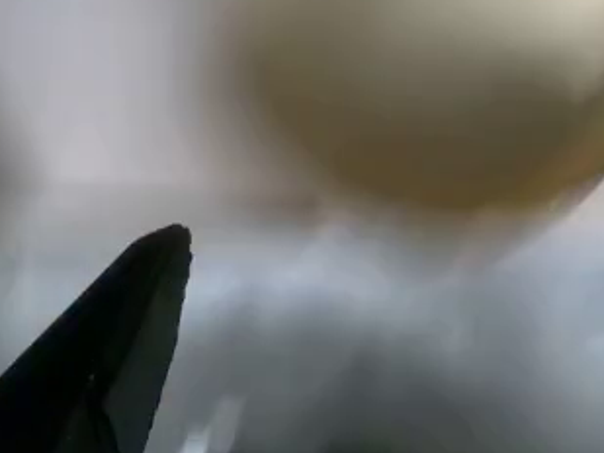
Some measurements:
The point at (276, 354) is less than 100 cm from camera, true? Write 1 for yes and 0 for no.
1
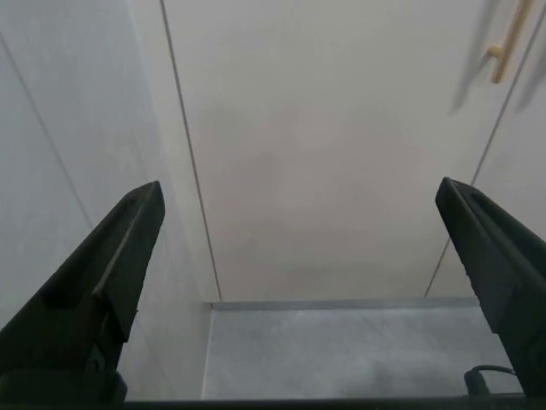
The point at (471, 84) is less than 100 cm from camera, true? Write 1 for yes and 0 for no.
1
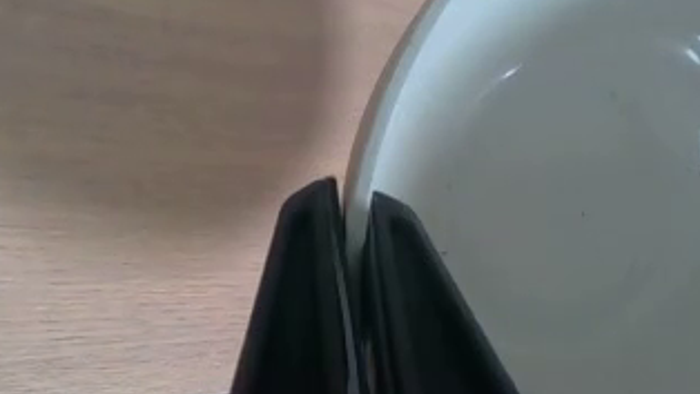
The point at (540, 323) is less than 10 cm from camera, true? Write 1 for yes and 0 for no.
0
